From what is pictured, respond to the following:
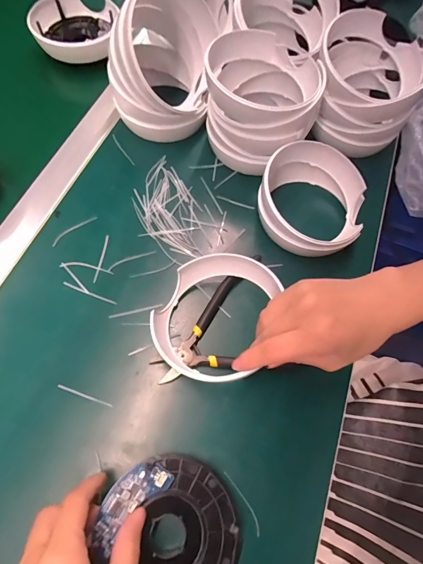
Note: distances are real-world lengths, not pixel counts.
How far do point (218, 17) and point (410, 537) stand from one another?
25.00 inches

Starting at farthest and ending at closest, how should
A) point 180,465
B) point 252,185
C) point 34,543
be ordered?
1. point 252,185
2. point 180,465
3. point 34,543

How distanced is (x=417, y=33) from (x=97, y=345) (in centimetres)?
65.6

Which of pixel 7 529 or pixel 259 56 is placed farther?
pixel 259 56

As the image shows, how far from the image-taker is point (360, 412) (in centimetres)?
33.8

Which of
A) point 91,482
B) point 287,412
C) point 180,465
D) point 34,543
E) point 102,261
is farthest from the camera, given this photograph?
point 102,261

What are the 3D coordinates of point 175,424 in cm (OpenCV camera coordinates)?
(-3.1, 12.2, 27.9)

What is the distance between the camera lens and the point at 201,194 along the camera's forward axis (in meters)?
0.381

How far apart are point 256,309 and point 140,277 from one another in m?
0.121

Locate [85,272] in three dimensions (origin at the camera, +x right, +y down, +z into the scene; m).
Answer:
(-0.126, -0.009, 0.334)

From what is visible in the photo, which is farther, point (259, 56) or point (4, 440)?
point (259, 56)

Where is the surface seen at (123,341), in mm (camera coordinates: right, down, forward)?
(-82, 56, 307)

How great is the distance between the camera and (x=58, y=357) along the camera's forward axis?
11.83 inches

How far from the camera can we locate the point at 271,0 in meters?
0.420

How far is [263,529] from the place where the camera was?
25.7 cm

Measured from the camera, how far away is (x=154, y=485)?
0.240 metres

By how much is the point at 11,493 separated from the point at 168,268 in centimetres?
22.7

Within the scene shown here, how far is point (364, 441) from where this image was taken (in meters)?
0.333

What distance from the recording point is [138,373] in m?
0.295

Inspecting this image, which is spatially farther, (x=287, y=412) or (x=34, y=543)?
(x=287, y=412)

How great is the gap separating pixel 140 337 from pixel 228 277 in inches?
4.01

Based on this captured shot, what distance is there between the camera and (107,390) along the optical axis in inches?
11.34

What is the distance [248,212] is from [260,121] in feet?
0.312
